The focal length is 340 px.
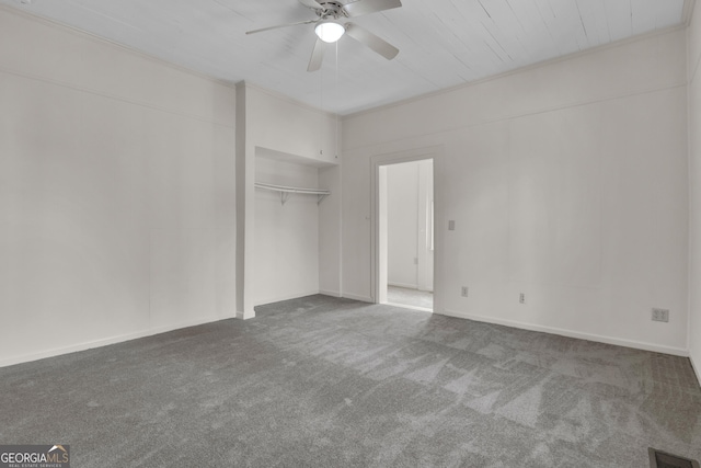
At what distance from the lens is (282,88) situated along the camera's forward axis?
4.41 meters

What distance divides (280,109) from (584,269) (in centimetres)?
406

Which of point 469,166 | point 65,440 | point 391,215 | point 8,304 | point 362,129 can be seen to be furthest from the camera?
point 391,215

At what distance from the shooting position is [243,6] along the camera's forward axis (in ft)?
9.01

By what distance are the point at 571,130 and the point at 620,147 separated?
46cm

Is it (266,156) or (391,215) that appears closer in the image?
(266,156)

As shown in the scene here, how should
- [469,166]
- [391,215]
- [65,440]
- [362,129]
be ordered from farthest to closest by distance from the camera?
[391,215] → [362,129] → [469,166] → [65,440]

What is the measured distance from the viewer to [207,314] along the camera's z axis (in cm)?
410

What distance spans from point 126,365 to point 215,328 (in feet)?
3.60

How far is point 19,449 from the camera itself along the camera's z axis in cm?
177

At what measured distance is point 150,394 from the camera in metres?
2.34

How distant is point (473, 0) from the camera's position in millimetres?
2684

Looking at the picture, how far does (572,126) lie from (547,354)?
7.48 ft

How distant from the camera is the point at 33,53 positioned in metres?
2.88

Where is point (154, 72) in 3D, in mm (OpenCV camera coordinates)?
(-2060, -1696, 3611)

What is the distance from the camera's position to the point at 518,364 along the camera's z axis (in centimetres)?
285

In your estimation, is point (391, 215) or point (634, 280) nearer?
point (634, 280)

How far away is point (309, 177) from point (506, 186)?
3.04 meters

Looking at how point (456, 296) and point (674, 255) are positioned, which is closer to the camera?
point (674, 255)

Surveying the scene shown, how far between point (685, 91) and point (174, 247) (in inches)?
201

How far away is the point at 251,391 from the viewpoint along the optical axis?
237 cm

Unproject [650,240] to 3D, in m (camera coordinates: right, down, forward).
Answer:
(2.72, 0.06, 3.11)

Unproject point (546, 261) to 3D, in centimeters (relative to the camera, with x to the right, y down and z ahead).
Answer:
(209, 29, 367)
